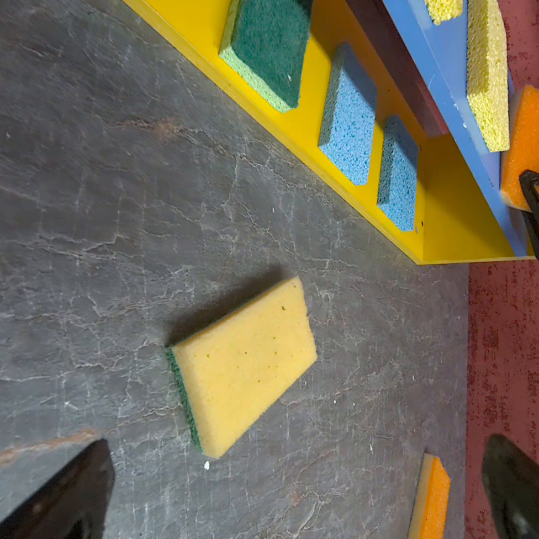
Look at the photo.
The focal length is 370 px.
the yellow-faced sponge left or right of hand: Left
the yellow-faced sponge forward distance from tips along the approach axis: 13 centimeters
